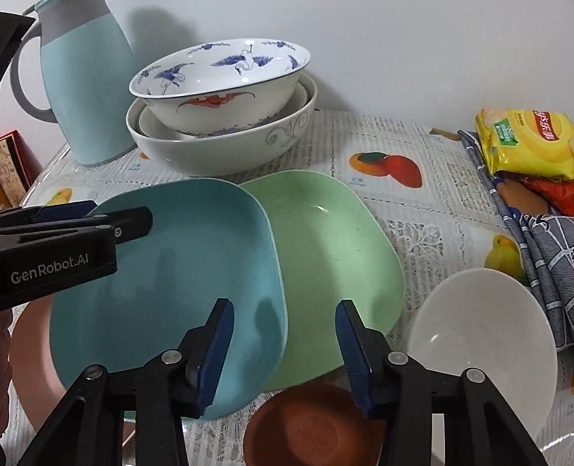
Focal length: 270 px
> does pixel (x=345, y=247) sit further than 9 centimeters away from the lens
Yes
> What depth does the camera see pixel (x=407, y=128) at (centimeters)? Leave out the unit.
32.5
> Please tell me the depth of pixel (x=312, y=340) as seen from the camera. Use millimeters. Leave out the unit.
159
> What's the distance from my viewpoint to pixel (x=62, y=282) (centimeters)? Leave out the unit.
7.0
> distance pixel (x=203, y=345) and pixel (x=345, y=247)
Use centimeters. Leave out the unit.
14.5
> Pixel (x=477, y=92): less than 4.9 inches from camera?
No
